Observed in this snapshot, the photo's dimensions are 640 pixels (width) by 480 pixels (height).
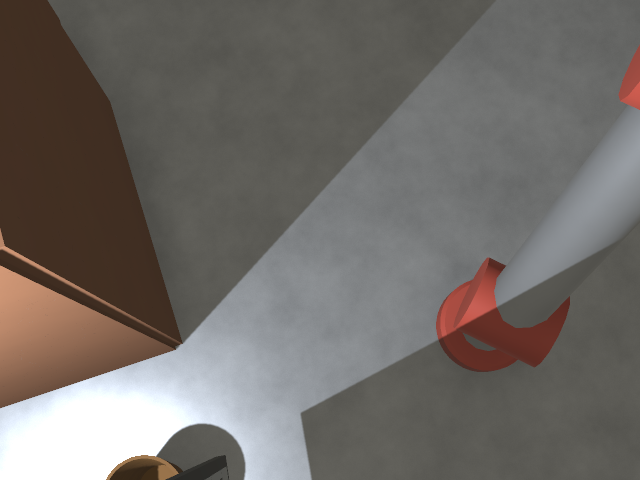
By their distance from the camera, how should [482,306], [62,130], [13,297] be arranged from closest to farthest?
[13,297], [62,130], [482,306]

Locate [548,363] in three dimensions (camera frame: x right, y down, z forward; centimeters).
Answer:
(23.4, 12.7, 82.4)

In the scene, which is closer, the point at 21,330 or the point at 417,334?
the point at 21,330

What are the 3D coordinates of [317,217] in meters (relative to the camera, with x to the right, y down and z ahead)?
(-0.003, -0.024, 0.854)

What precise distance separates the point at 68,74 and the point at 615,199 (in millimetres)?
434

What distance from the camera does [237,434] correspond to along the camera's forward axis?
2.643ft

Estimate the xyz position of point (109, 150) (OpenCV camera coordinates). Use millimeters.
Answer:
(-197, -84, 751)

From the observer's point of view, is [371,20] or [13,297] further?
[371,20]

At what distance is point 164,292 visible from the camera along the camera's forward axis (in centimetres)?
81.2

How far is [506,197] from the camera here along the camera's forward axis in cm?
86.1

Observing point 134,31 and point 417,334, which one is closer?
point 417,334

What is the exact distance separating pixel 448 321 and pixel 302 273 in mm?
159

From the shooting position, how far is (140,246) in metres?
0.749

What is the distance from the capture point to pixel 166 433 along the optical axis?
2.641 feet

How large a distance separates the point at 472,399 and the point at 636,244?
0.794 ft

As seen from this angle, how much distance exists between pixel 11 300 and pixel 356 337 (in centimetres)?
45.8

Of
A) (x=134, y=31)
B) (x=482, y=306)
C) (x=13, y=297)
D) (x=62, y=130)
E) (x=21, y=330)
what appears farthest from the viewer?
(x=134, y=31)

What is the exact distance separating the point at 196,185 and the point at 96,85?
0.471 feet

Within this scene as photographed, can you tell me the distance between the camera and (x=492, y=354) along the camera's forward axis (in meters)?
0.791

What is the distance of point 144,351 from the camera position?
760 millimetres

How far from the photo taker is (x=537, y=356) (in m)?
0.678

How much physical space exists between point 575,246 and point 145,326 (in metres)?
0.338

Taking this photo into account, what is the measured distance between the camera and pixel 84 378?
0.803 meters
